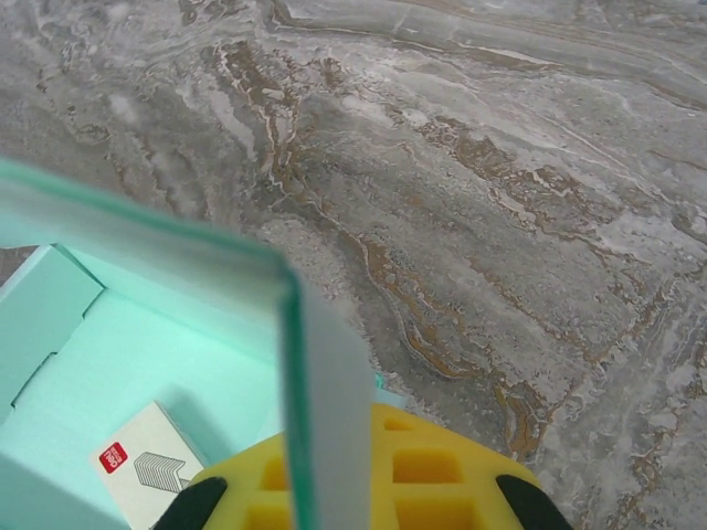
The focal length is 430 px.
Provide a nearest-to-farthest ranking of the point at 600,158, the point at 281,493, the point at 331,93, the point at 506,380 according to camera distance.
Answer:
the point at 281,493 < the point at 506,380 < the point at 600,158 < the point at 331,93

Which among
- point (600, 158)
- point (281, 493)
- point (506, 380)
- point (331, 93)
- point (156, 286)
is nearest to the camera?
point (281, 493)

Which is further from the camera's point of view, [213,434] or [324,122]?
[324,122]

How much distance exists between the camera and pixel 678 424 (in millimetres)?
181

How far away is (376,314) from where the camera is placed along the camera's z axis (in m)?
0.21

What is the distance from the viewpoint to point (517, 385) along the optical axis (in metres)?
0.19

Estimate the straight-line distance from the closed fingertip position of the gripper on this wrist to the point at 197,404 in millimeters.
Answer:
115

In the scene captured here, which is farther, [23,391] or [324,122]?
[324,122]

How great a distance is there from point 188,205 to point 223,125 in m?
0.06

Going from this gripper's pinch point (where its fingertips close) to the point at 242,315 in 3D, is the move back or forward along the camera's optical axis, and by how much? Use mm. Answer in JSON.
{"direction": "forward", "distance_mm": 67}

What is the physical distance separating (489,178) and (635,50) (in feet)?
0.54

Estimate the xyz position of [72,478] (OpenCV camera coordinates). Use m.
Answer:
(-0.112, 0.085, 0.170)

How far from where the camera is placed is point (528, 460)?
0.576ft

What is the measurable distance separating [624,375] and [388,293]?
0.369ft

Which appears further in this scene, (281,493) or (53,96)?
(53,96)

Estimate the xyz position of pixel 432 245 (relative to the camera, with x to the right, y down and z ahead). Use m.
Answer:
(0.040, -0.010, 0.225)

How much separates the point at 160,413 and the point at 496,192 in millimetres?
198

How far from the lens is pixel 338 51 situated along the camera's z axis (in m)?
0.30

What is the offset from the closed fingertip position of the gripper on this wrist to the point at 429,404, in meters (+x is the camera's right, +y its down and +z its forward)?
(0.031, 0.025, 0.093)

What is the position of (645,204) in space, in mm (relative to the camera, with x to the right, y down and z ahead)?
(160, -34, 236)

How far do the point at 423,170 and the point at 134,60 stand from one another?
221 mm

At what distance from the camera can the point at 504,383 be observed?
19.1cm

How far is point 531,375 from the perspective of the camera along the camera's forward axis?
19.2 cm

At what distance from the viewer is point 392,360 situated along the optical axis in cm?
19.6

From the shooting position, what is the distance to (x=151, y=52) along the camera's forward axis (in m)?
0.30

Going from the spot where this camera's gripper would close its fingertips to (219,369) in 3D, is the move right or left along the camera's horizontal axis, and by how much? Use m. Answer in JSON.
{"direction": "left", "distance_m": 0.061}

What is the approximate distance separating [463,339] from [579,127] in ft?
0.53
